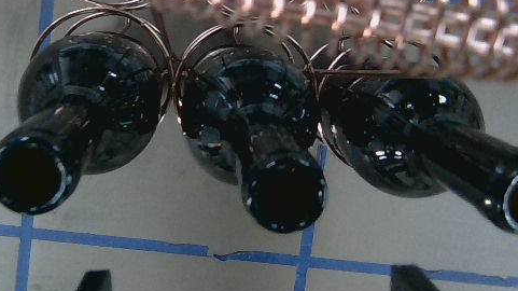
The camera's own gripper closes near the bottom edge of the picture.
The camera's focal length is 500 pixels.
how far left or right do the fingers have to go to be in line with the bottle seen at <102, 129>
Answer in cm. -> From here, 5.9 centimetres left.
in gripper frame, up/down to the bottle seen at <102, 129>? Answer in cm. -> Target offset 4.0 centimetres up.
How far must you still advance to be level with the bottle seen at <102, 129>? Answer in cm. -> About 5.7 centimetres along the axis.
